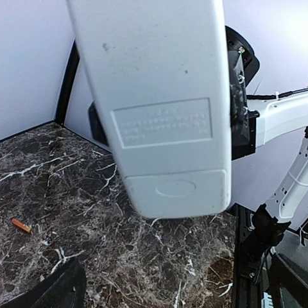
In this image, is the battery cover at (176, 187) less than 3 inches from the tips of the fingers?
yes

